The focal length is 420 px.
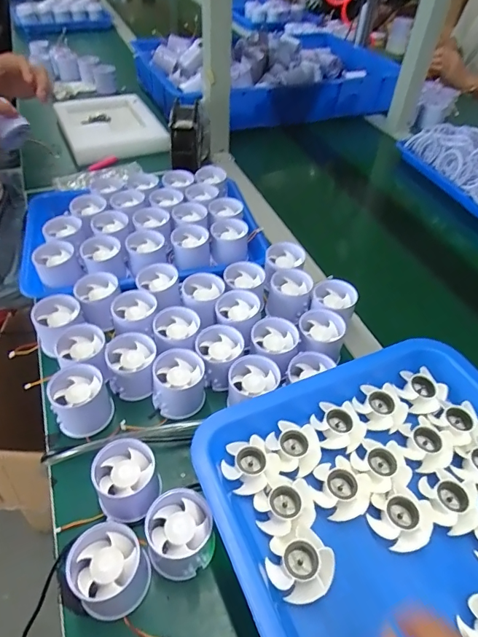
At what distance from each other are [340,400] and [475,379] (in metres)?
0.126

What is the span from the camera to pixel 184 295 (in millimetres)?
518

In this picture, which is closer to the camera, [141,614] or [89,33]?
[141,614]

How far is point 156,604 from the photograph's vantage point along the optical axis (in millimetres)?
328

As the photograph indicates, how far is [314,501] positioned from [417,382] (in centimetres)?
15.1

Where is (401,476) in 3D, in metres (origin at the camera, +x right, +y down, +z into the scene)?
(0.124, 0.121, 0.322)

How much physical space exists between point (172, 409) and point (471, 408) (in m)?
0.279

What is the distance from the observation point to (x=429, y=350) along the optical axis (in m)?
0.395

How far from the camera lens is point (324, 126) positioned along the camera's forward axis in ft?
3.535

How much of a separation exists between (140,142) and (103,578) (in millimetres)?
755

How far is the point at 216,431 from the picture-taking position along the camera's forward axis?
1.098ft

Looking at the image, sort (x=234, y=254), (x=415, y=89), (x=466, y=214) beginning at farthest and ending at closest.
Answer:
(x=415, y=89) → (x=466, y=214) → (x=234, y=254)

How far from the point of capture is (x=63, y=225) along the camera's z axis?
0.589 meters

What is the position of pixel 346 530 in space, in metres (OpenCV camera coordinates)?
(0.079, 0.156, 0.310)

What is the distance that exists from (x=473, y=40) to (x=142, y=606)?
5.576 feet

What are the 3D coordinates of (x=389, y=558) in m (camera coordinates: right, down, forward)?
(0.106, 0.169, 0.297)

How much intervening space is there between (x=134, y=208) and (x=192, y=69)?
530mm

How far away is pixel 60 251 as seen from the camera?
55.6 centimetres

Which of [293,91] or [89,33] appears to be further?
[89,33]

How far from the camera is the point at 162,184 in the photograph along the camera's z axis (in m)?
0.677

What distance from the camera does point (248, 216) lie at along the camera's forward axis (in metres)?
0.657

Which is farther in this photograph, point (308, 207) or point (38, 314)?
point (308, 207)

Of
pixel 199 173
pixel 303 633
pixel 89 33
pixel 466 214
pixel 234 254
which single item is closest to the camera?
pixel 303 633
